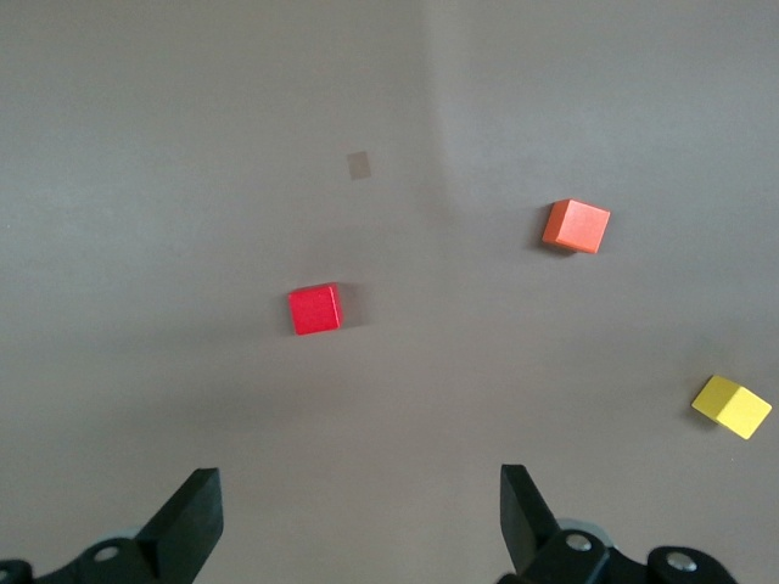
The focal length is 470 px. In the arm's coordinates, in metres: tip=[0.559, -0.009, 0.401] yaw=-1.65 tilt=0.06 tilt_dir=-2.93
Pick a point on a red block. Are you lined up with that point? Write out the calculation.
Red block: at (314, 307)
Spot straight below the gripper: (379, 299)
Offset right in the picture ≈ -0.071 m
Offset up in the picture ≈ 0.000 m
Picture right, in the arm's axes = (cos(yaw), sin(yaw)) = (cos(-1.65), sin(-1.65)) = (-0.079, -0.997)
Picture up, in the arm's axes = (-sin(yaw), cos(yaw)) = (0.997, -0.079)
Move = offset right × picture right + offset up × picture up = -0.071 × (-0.079, -0.997) + 0.000 × (0.997, -0.079) = (0.006, 0.071) m
Target = tip + move = (0.559, -0.009) + (0.006, 0.071) = (0.565, 0.062) m
Length of the move = √(0.006² + 0.071²) = 0.071 m
Lined up (within 0.02 m)? 0.071 ≥ 0.02, so no
